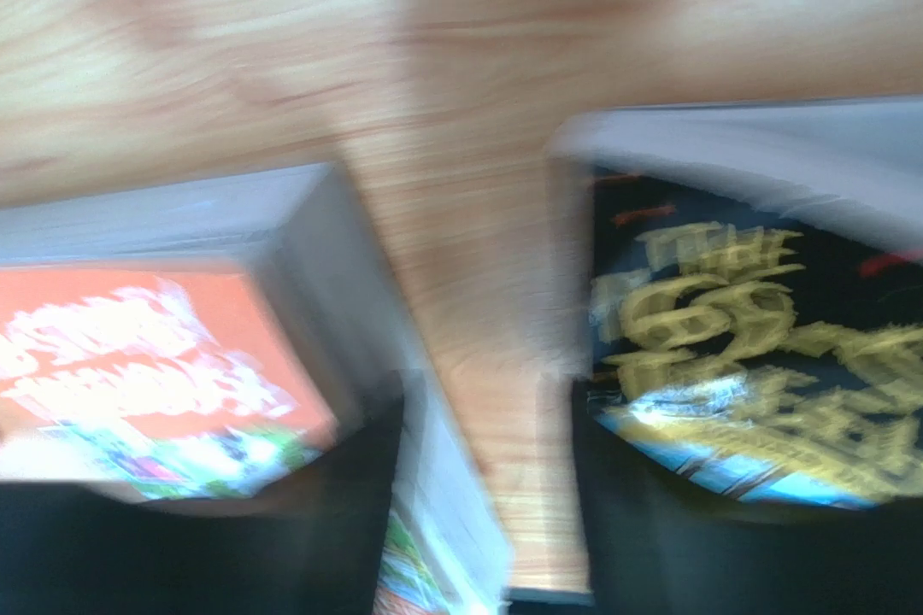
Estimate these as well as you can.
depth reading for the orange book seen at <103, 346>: 12.5cm
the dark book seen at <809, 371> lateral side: right
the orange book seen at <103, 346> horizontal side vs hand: left
